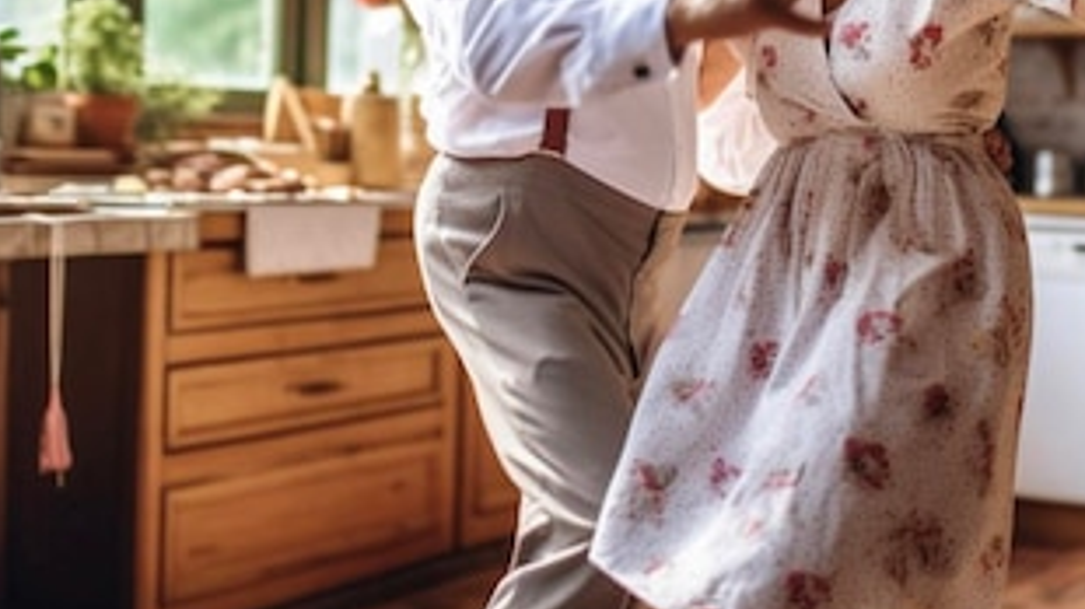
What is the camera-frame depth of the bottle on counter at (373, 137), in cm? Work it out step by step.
Opposite edges: (371, 70), (380, 190)
Actual size across the line of sight ≈ 27.7 cm
Apparent size = √((380 − 371)² + (190 − 70)²) = 120 px
Focal length ≈ 1790 px
Depth = focal length × actual size ÷ apparent size = 1790 × 27.7 ÷ 120 = 413.2 cm
